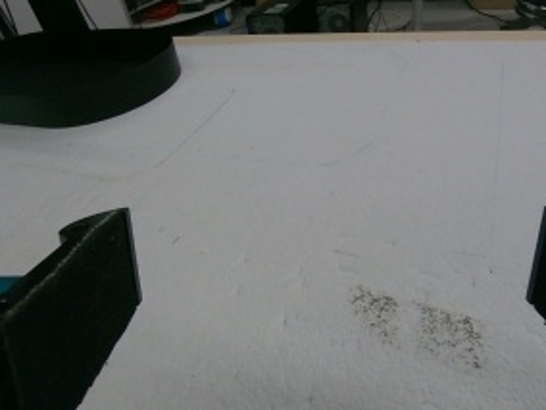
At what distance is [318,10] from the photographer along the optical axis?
1.692 m

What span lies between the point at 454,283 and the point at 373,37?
0.326 meters

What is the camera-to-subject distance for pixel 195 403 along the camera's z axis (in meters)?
0.150

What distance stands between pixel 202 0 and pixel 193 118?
2837mm

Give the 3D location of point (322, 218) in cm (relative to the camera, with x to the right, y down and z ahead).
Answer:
(2.5, 0.7, 21.4)

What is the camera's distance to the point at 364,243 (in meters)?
0.195

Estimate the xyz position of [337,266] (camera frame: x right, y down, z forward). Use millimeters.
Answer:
(29, 28, 187)

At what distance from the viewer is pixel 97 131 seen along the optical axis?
342 mm

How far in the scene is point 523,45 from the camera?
328 mm

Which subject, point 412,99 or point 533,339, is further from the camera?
point 412,99

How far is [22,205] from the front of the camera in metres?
0.276

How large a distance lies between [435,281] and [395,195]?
0.195ft

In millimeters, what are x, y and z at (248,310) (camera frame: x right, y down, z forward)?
(-10, 45, 178)

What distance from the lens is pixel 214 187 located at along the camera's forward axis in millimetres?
252

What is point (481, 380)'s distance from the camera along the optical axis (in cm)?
13.8

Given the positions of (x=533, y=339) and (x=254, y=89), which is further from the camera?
(x=254, y=89)

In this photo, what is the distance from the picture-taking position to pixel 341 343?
0.518ft

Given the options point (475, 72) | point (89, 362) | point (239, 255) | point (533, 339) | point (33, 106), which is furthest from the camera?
point (33, 106)

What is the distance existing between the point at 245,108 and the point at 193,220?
0.421 feet

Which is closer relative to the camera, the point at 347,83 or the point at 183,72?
the point at 347,83

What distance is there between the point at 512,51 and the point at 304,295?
11.00 inches

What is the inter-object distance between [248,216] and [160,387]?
3.81 inches

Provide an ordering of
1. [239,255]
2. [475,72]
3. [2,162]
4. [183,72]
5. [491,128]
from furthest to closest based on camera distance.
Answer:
[183,72] > [2,162] > [475,72] > [491,128] > [239,255]
